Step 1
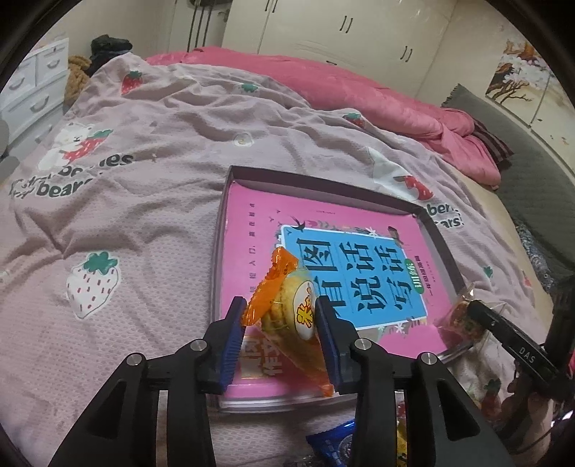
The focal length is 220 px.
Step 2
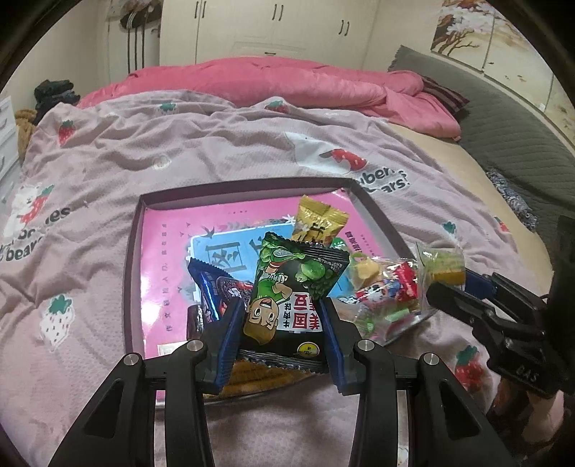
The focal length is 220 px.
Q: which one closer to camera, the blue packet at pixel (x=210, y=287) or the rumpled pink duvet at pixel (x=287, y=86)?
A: Going with the blue packet.
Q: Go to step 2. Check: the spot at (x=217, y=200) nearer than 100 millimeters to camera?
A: nope
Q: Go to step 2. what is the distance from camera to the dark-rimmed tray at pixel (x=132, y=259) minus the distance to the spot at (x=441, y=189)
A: Close to -213 millimeters.
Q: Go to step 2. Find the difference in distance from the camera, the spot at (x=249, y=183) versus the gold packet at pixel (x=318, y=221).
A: About 104 millimeters further away.
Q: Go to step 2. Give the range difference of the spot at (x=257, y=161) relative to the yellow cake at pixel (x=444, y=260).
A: Estimated 213 millimeters.
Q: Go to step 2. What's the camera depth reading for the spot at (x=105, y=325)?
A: I'd estimate 149 millimeters.
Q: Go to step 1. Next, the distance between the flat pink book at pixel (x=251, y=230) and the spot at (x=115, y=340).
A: That's roughly 157 millimeters.
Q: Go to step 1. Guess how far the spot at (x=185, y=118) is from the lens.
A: 271 millimeters from the camera.
